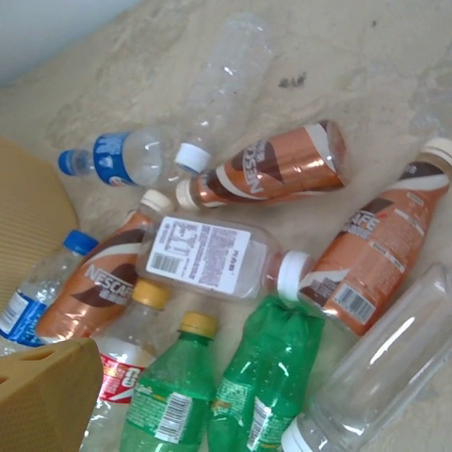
### With a dark bar growing down from the image's top, would the brown-labelled bottle at (352, 282) stay uncovered longer than the white-capped bottle at (395, 358)?
No.

### Which of the two gets the larger horizontal pixel coordinate, the brown-labelled bottle at (352, 282) or the green bottle at (174, 393)?
The brown-labelled bottle.

### Tap the green bottle at (174, 393) on its right side, camera view. Does the green bottle at (174, 393) end up closer or farther, relative to the brown-labelled bottle at (352, 282)?
Farther.

### From the point of view of a person staring straight into this camera, is the white-capped bottle at (395, 358) toward their right or left?
Left.

